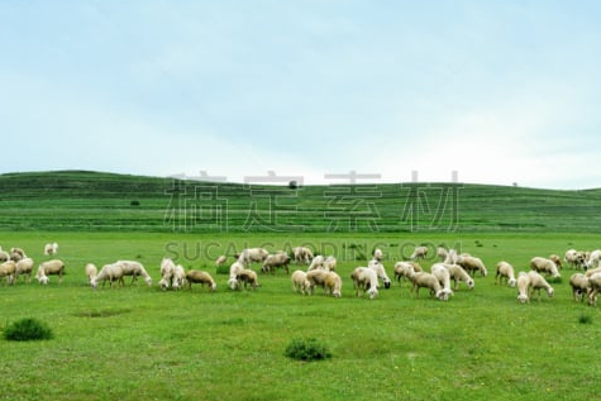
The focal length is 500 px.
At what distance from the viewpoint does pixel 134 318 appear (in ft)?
55.0

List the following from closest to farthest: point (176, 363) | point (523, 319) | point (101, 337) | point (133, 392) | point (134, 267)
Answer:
1. point (133, 392)
2. point (176, 363)
3. point (101, 337)
4. point (523, 319)
5. point (134, 267)

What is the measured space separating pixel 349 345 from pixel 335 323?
2.82 meters

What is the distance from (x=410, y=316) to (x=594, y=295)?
8.27 m

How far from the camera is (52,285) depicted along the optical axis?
2509 centimetres

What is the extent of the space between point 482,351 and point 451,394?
11.5ft

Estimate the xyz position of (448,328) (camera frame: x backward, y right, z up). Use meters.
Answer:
(-15.23, 4.60, -3.99)

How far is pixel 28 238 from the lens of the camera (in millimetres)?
59868

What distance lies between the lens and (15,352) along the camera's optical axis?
1228cm

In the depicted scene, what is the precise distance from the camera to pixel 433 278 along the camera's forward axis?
22094 mm

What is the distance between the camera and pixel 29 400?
9.39 meters

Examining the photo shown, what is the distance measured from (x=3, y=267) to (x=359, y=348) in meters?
21.2

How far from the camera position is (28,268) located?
27.5 meters

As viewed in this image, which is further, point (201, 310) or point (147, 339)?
point (201, 310)

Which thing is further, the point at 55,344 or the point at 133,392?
the point at 55,344

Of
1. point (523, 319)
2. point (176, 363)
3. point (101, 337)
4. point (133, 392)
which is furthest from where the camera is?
point (523, 319)

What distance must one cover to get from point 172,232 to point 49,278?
152 feet

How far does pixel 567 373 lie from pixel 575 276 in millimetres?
11201

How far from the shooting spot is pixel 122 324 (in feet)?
51.6

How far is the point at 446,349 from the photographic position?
1289 centimetres

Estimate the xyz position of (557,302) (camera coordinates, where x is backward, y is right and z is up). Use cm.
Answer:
(-2015, 1059, -425)

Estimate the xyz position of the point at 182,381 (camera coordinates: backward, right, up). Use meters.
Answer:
(-10.46, -2.48, -3.84)

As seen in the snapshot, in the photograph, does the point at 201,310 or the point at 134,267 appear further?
the point at 134,267
